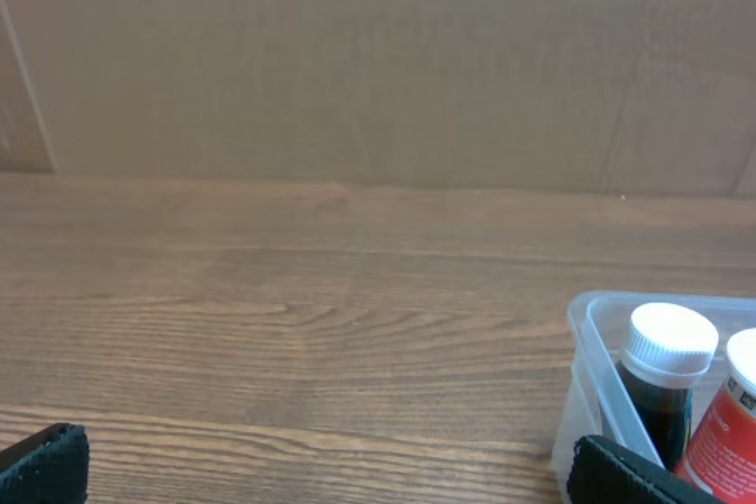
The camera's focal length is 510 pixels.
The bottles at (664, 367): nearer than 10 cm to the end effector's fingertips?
No.

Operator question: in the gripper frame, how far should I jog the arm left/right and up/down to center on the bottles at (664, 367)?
Right by 12.6 cm / down by 4.2 cm.

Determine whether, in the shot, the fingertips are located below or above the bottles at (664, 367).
Below.

